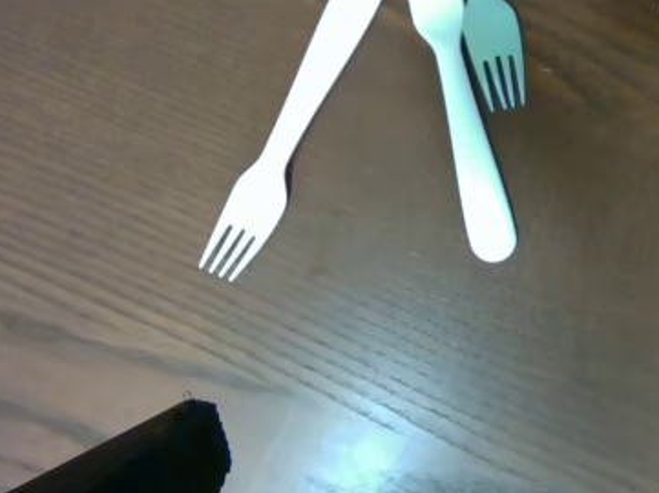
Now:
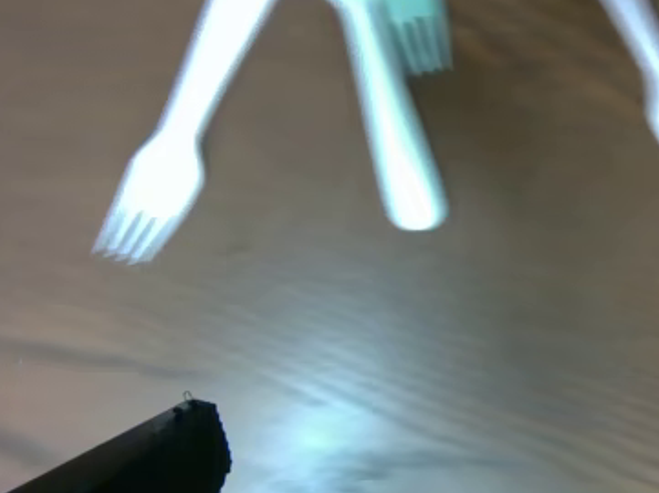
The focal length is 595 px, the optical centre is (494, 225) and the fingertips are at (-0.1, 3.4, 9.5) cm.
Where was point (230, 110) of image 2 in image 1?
[316, 138]
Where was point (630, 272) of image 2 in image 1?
out of view
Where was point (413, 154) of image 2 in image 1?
[489, 187]
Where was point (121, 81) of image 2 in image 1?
[225, 112]
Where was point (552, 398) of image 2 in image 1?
[619, 437]
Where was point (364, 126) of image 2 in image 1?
[449, 157]
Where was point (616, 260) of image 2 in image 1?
out of view
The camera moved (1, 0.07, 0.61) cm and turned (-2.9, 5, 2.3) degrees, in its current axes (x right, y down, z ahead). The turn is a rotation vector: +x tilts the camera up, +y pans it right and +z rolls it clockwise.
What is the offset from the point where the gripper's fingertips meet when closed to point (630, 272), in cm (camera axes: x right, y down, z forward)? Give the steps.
Same point in image 1: out of view, so can't triangulate
Depth by eye ~ 29.3 cm
Right of the camera = (x - centre x) * depth / focal length = (630 - 494) * 29.3 / 595 = 6.7 cm
Down from the camera = (y - centre y) * depth / focal length = (272 - 225) * 29.3 / 595 = 2.3 cm
Offset = (right, down, depth) - fingertips = (6.7, 2.3, 29.3) - (-0.1, 3.4, 9.5) = (6.8, -1.1, 19.8) cm
Would closing now pinch that exact spot? no
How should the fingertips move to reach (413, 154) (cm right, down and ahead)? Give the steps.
Same point in image 1: (489, 187)
Lens distortion: small
Without the rotation = (489, 187) rotated by (2.9, -5, -2.3) degrees = (435, 158)
Disparity in x = 435 - 413 = 22 px
Pixels from centre = 435 - 494 = -59 px
Depth = (focal length * move right - pixels from centre * move ahead) / disparity = (595 * 1 - (-59) * 0.61) / 22 = (595 - (-35.99)) / 22 = 630.99 / 22 = 28.7 cm
Right of the camera = (x - centre x) * depth / focal length = (413 - 494) * 28.7 / 595 = -3.9 cm
Down from the camera = (y - centre y) * depth / focal length = (154 - 225) * 28.7 / 595 = -3.4 cm
Offset = (right, down, depth) - fingertips = (-3.9, -3.4, 28.7) - (-0.1, 3.4, 9.5) = (-3.8, -6.8, 19.2) cm
Would closing now pinch that exact spot? no
